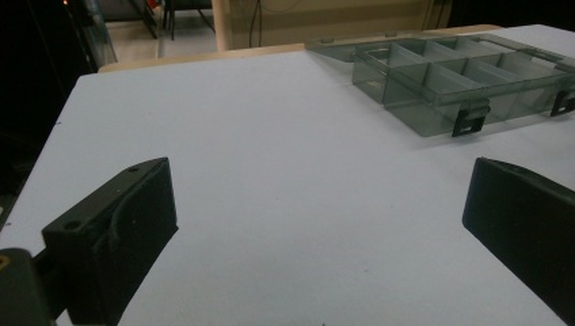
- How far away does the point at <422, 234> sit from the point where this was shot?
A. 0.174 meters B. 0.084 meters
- A. 0.174 meters
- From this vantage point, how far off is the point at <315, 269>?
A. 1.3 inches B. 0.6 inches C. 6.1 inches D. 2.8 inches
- C. 6.1 inches
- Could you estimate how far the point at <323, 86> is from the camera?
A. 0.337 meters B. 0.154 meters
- A. 0.337 meters
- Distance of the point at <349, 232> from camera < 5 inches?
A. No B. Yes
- A. No
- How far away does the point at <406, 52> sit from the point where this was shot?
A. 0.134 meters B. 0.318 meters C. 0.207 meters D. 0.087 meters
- B. 0.318 meters
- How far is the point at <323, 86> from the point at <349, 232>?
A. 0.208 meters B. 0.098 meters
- A. 0.208 meters
